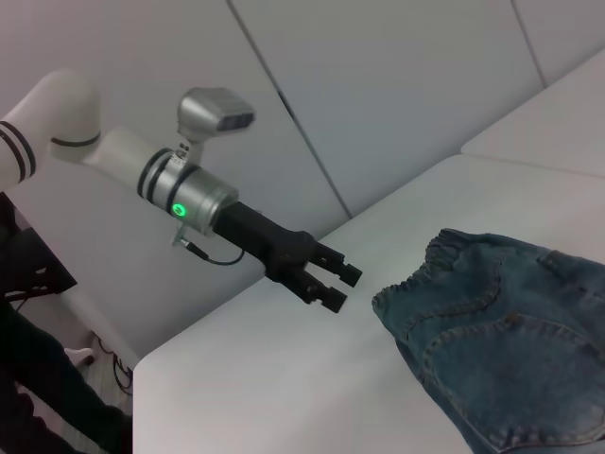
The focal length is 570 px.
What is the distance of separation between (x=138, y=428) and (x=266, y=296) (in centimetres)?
24.2

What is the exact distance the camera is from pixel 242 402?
0.619 metres

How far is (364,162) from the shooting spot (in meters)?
0.905

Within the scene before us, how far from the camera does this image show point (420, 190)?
0.865 m

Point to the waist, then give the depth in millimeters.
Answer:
(440, 256), 611 millimeters

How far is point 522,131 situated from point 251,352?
50.9cm

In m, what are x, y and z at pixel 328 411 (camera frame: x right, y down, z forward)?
(0.018, 0.169, 0.530)

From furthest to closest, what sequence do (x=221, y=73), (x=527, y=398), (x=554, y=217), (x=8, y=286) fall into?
(x=8, y=286)
(x=221, y=73)
(x=554, y=217)
(x=527, y=398)

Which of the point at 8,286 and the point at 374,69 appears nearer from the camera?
the point at 374,69

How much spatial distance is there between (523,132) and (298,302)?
1.377 feet

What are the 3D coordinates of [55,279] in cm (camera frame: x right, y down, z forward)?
(-70.4, 14.2, 160.3)

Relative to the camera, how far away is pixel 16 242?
1522 mm

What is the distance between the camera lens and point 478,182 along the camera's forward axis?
30.93 inches

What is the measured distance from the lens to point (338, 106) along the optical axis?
2.841 ft

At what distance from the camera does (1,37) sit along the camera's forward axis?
712mm

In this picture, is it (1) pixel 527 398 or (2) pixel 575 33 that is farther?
(2) pixel 575 33

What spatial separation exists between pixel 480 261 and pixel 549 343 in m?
0.132

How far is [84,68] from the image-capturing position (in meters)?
0.748
